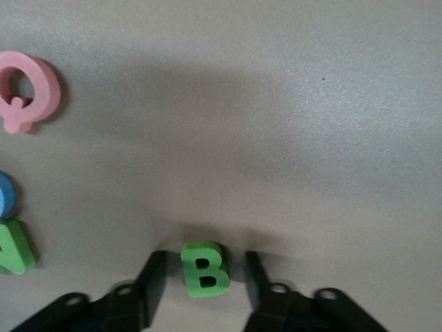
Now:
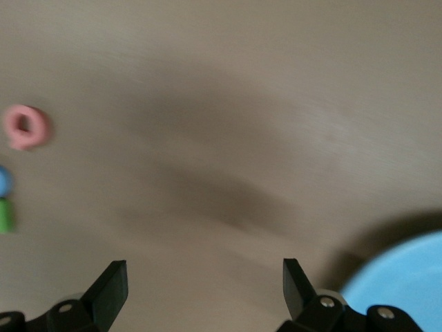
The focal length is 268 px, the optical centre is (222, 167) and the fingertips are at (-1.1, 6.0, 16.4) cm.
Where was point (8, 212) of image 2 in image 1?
[16, 238]
